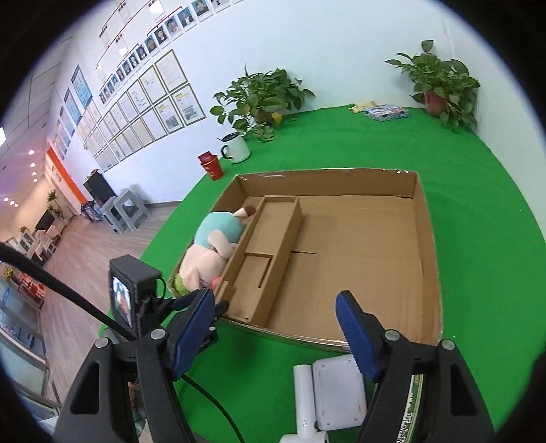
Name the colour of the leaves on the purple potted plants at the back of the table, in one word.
Green
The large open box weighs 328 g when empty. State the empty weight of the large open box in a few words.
328 g
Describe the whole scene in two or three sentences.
A gripper with dark fingers is held over a green surface where an open brown box holds plush toys and a smaller brown piece. Potted plants, a red cup and a white mug stand towards the back. Framed papers and rows of photos hang on the white wall, and a room with stools stretches away on the left.
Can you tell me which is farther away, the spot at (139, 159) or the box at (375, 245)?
Looks like the spot at (139, 159).
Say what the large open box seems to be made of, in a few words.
Brown cardboard
